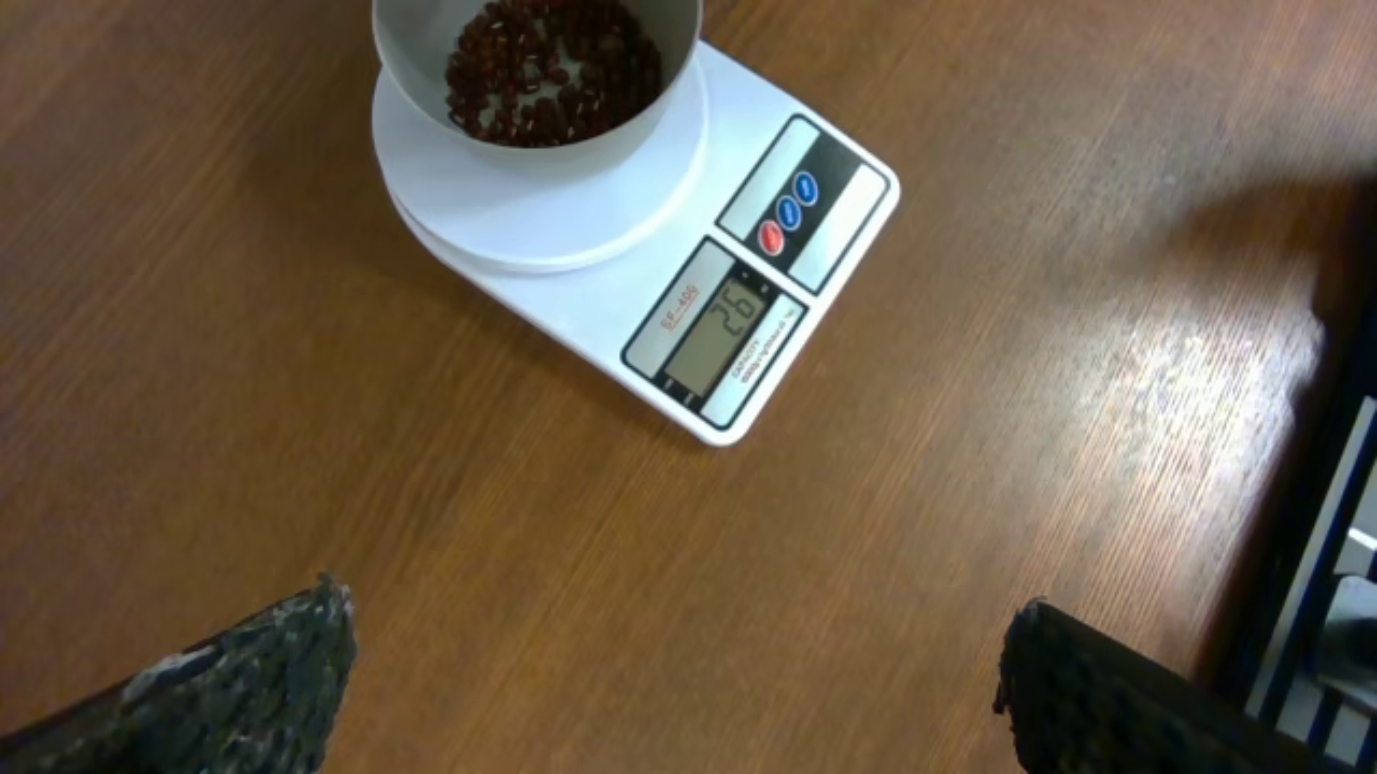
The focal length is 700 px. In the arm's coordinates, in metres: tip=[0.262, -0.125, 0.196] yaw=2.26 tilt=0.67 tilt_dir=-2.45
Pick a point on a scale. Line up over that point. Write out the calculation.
Scale: pixel (676, 256)
Spot straight below the gripper: (687, 572)
Gap right in the picture ~ -0.006 m
Gap up in the picture ~ 0.133 m
Picture right, in the arm's axes = (cos(yaw), sin(yaw)) = (cos(2.26), sin(2.26)) = (-0.636, 0.772)
Picture up, in the arm's axes = (-sin(yaw), cos(yaw)) = (-0.772, -0.636)
Move = gap right * picture right + gap up * picture up = -0.006 * (-0.636, 0.772) + 0.133 * (-0.772, -0.636) = (-0.099, -0.089) m
Goal = tip + move = (0.262, -0.125) + (-0.099, -0.089) = (0.163, -0.214) m
Length of the move = sqrt((-0.099)**2 + (-0.089)**2) = 0.133 m
Lined up already (within 0.02 m)? 0.133 >= 0.02, so no
